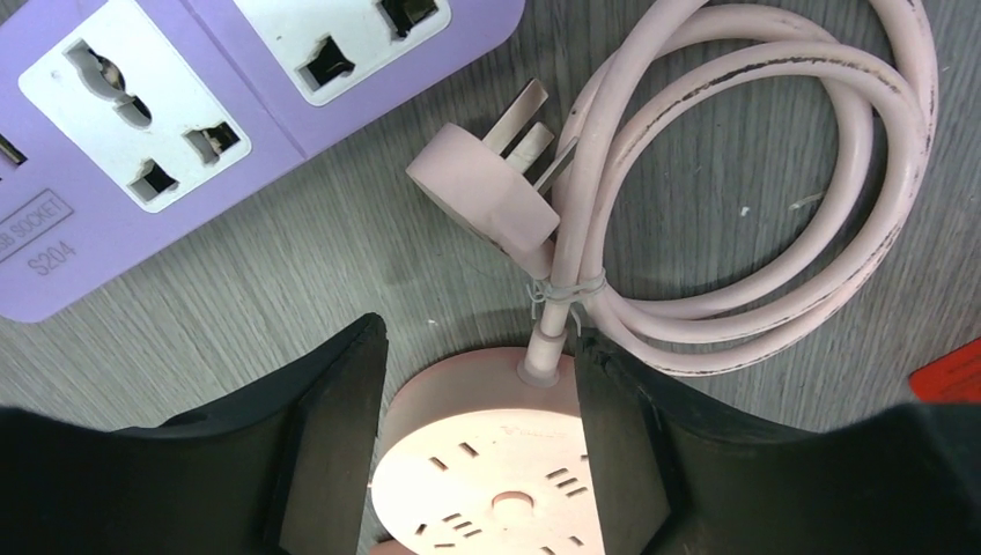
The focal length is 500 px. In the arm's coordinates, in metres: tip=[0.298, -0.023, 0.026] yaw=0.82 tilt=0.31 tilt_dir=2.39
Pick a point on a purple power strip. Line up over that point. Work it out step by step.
Purple power strip: pixel (80, 234)
Spot straight below the gripper: (480, 305)
Gap right in the image ≈ -0.094 m
Gap up in the image ≈ 0.041 m
Image right, in the arm's axes = (cos(yaw), sin(yaw)) = (cos(0.82), sin(0.82)) = (0.682, 0.731)
Image up, in the arm's axes = (-sin(yaw), cos(yaw)) = (-0.731, 0.682)
Move = gap right × image right + gap up × image up = -0.094 × (0.682, 0.731) + 0.041 × (-0.731, 0.682) = (-0.094, -0.041) m
Goal = tip + move = (0.298, -0.023) + (-0.094, -0.041) = (0.204, -0.064) m
Distance to move = √((-0.094)² + (-0.041)²) = 0.103 m
Lined up before the move (within 0.02 m)? 0.103 ≥ 0.02, so no
